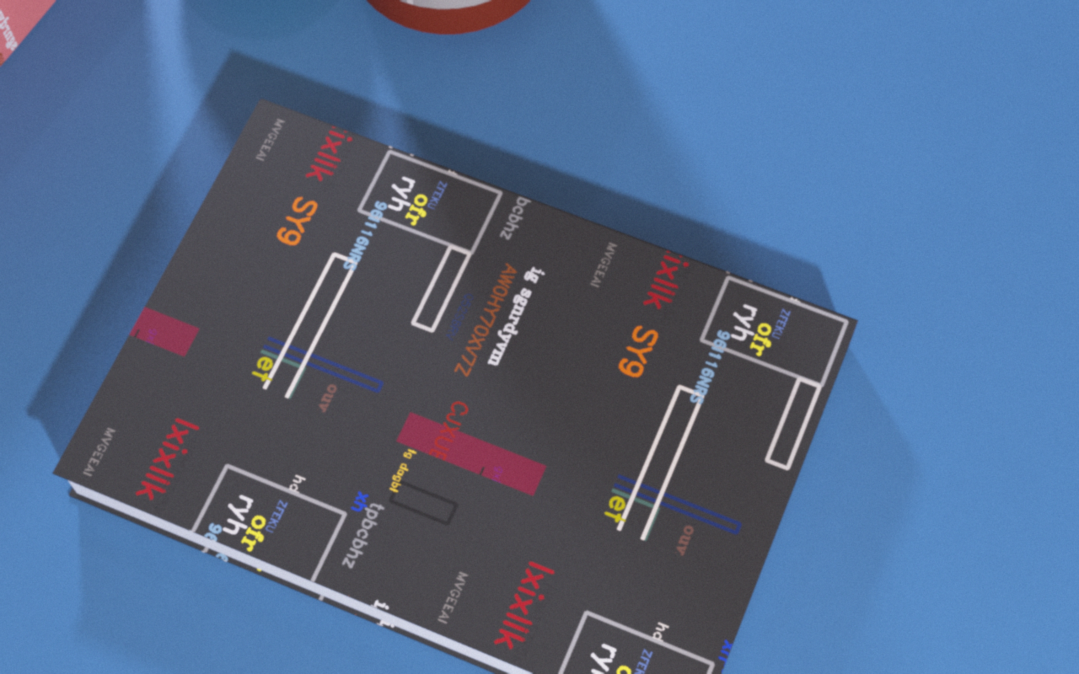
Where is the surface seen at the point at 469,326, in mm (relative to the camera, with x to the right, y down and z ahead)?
(-20, -3, 542)

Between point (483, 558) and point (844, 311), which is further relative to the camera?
point (844, 311)

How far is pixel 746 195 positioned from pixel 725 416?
8.4cm

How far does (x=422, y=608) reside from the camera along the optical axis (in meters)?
0.509

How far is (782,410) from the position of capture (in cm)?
53.1

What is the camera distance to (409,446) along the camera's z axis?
0.527 m

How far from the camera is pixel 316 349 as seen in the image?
21.24 inches

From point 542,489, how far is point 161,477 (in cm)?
10.7

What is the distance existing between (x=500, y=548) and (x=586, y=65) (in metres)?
0.170

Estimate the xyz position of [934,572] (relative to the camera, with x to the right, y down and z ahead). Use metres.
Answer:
(0.112, 0.067, 0.532)

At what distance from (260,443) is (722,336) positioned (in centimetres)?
13.5

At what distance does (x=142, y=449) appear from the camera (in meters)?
0.528

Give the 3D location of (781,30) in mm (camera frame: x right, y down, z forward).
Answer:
(78, -99, 605)

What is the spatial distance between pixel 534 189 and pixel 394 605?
14.4cm

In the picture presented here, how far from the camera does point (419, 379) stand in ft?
1.757

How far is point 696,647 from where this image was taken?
1.653 feet

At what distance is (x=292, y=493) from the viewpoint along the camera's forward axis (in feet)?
1.713

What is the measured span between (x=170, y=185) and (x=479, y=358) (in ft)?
0.395

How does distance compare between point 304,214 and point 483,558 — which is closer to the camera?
point 483,558

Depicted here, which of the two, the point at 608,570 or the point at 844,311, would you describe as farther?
the point at 844,311

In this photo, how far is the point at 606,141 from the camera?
0.589 metres
